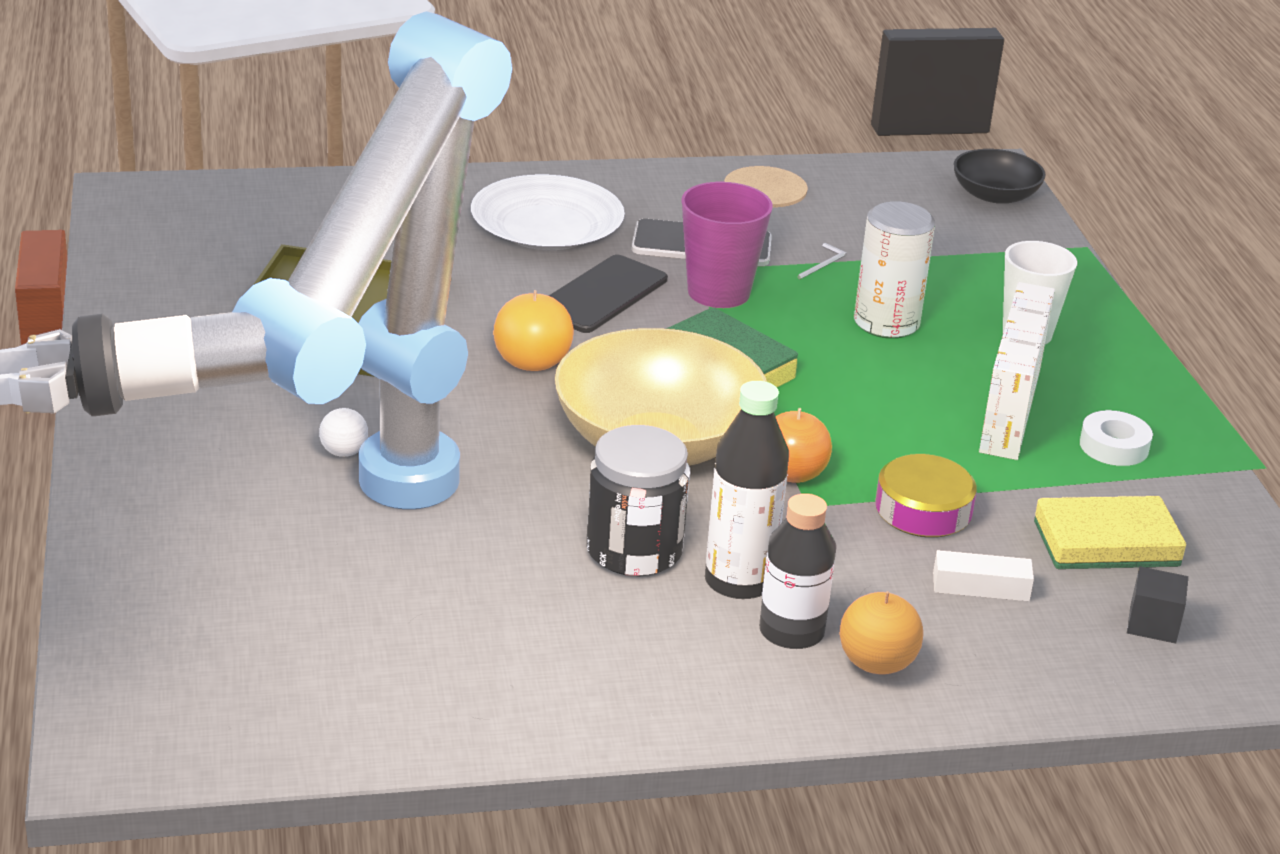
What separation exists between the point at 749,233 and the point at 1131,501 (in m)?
0.473

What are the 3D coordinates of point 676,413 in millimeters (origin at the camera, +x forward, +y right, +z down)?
(2028, 34, -12)

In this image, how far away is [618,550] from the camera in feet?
5.924

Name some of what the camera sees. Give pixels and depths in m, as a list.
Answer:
- bowl (998, 175): 2.479 m
- can (925, 495): 1.887 m

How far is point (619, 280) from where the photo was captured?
2.223m

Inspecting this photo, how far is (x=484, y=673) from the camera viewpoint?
1.708 m

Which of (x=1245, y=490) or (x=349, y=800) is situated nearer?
(x=349, y=800)

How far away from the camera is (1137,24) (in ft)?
15.742

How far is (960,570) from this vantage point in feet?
5.962

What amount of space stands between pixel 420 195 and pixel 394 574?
1.021ft

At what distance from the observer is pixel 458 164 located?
1.754 m

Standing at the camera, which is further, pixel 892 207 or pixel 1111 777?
pixel 1111 777

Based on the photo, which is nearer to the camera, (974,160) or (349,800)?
(349,800)

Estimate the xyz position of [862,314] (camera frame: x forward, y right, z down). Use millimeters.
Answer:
(2173, 220, -111)

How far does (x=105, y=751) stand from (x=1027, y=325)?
92.0 centimetres

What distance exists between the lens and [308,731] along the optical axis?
5.379ft

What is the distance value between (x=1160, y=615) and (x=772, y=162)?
88.2 centimetres

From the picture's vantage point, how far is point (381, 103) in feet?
13.888
